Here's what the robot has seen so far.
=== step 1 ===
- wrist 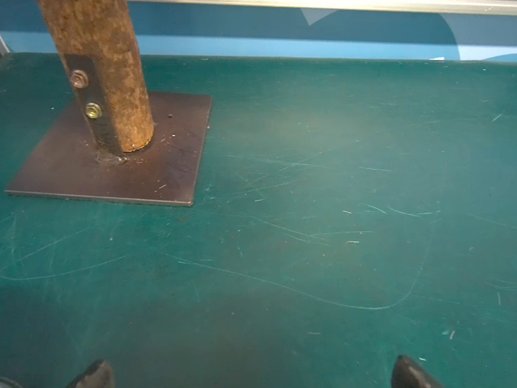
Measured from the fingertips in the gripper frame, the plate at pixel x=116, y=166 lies one hundred eleven millimetres left, ten millimetres up and one hundred fifty-seven millimetres forward.
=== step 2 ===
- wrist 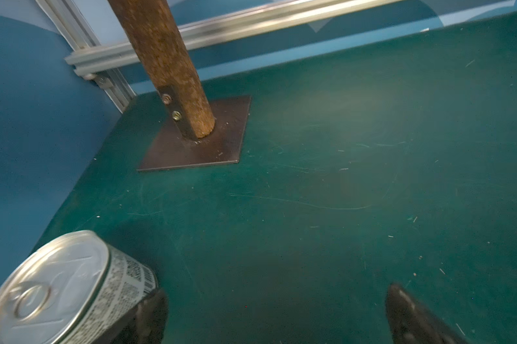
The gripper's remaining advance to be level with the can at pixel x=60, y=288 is thirty-four millimetres.
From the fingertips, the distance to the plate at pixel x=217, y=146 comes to two hundred fourteen millimetres.
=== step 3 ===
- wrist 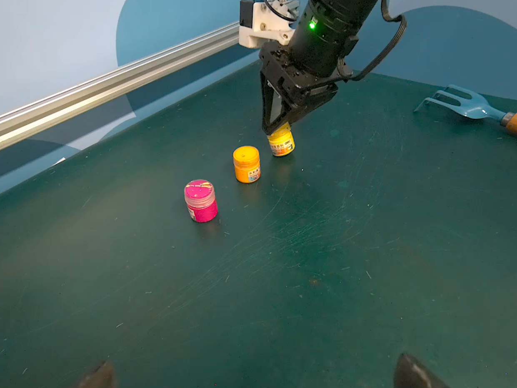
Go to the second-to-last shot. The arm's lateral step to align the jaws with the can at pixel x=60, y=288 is one hundred forty-four millimetres left.
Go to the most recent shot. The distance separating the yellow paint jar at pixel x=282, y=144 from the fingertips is three hundred eight millimetres.
